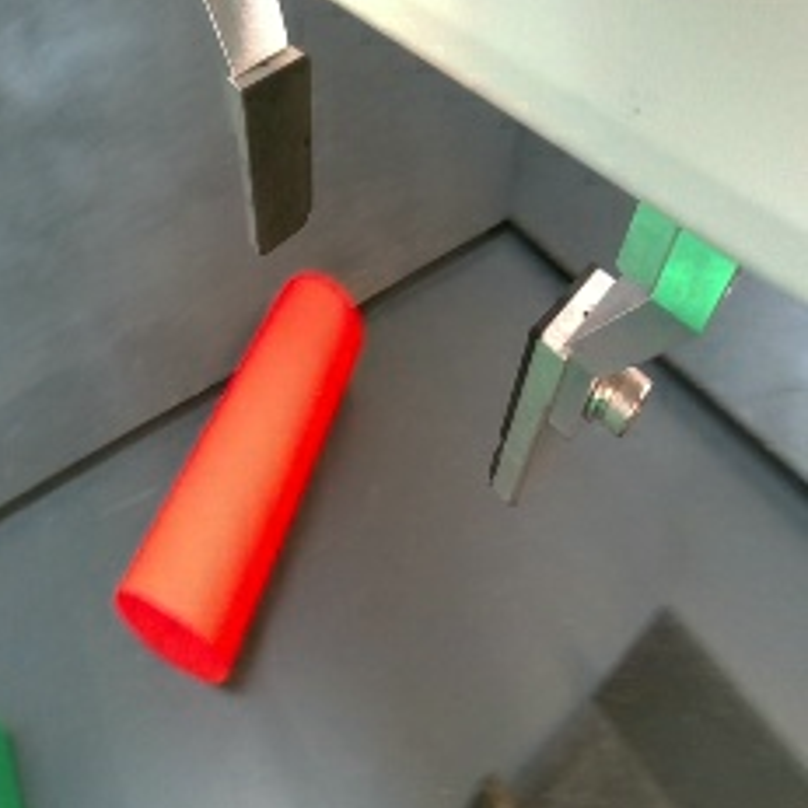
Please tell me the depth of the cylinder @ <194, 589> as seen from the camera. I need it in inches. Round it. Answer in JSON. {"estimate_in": 8}
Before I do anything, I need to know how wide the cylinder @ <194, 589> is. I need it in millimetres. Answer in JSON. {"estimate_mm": 46}
